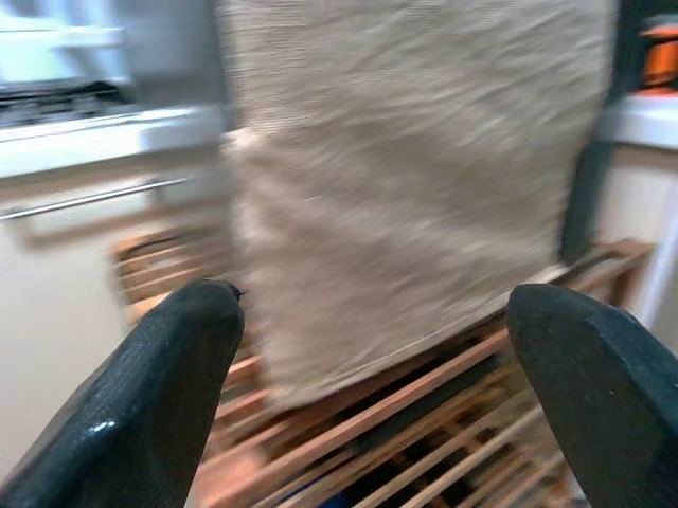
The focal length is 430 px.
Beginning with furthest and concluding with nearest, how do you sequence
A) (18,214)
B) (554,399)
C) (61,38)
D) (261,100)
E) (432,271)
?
(61,38) → (18,214) → (432,271) → (261,100) → (554,399)

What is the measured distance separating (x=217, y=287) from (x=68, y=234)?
2.168 ft

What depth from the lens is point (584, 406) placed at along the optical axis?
7.4 centimetres

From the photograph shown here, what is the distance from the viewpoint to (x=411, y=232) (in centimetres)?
31.8

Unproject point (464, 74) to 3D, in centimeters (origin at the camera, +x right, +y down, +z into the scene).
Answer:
(8.1, -12.1, 28.6)

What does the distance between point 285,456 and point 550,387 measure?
285 millimetres

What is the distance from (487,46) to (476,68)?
1.6 cm

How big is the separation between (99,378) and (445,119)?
0.276 metres

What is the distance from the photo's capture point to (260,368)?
0.313 m

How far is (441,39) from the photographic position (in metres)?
0.268

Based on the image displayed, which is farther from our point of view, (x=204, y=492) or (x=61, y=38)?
(x=61, y=38)

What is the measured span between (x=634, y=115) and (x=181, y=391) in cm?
54.4

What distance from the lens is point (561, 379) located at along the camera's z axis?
8.0 cm

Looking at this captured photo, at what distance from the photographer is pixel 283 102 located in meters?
0.238

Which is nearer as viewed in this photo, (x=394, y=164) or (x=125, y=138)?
(x=394, y=164)

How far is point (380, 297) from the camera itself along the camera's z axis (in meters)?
0.331

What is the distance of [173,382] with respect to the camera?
0.220 ft

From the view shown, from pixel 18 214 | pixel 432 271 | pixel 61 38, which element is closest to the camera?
pixel 432 271

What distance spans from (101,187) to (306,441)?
1.652 ft

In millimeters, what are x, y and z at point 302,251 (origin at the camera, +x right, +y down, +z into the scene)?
(-27, -3, 285)

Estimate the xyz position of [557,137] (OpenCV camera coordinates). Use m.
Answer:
(0.179, -0.099, 0.358)

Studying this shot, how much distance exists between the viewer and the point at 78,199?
623 millimetres

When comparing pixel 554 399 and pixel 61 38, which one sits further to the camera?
pixel 61 38
